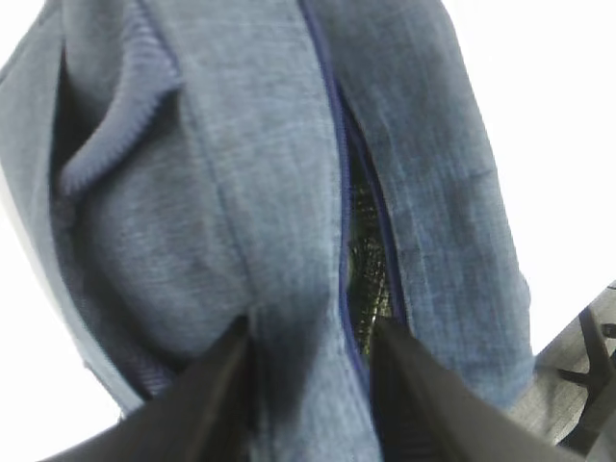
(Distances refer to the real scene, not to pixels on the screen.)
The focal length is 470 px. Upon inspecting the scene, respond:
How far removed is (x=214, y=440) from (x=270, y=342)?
34 millimetres

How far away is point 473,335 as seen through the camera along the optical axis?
18.0cm

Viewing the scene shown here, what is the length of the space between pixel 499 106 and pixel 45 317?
0.420 metres

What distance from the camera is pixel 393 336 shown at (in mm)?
104

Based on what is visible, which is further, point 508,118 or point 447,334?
point 508,118

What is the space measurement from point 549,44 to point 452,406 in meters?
0.536

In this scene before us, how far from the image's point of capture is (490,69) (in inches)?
18.15

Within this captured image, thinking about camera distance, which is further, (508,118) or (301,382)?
(508,118)

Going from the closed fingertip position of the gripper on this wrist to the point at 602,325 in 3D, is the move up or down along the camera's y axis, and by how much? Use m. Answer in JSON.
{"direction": "down", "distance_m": 0.312}

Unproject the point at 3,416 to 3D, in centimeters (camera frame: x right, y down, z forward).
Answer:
(-16.1, 10.6, 25.1)

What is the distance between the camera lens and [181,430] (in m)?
0.068

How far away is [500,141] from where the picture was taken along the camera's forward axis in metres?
0.461

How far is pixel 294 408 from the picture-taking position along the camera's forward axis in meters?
0.101

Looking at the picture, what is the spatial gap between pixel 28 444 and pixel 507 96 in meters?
0.475

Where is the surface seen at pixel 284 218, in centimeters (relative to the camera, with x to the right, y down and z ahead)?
(-0.5, 0.1, 9.8)

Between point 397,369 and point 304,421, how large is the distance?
2.5 cm

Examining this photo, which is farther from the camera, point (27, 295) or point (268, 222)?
point (27, 295)

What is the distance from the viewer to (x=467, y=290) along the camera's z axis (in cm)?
17.8

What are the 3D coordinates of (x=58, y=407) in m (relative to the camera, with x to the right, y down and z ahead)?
(-0.138, 0.106, 0.263)

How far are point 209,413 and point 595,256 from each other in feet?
1.822

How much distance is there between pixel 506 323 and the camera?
0.177 metres

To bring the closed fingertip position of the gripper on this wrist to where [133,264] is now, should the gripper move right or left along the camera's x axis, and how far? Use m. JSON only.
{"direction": "left", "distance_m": 0.044}

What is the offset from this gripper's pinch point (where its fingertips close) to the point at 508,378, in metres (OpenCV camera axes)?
(0.072, 0.026, 0.059)

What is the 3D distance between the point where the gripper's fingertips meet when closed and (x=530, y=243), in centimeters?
41.0

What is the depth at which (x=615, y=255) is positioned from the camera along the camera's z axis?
539 millimetres

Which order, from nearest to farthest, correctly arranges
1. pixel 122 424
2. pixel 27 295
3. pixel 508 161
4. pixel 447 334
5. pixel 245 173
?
pixel 122 424
pixel 245 173
pixel 447 334
pixel 27 295
pixel 508 161

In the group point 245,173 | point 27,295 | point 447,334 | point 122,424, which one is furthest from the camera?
point 27,295
